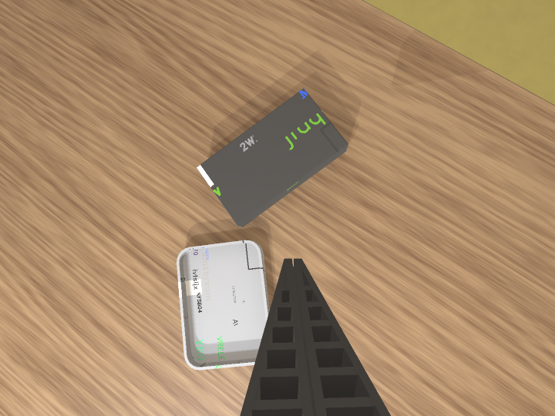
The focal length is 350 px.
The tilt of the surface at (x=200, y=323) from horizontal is 0°.
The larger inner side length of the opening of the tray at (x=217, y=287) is 0.087 m.
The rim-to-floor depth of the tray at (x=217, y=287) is 0.010 m.
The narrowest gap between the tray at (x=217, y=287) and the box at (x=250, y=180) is 0.011 m.
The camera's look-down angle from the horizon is 81°.
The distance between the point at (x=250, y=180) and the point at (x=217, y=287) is 0.088 m.
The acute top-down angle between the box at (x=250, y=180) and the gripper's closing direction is 35°.
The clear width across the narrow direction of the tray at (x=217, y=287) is 0.062 m.
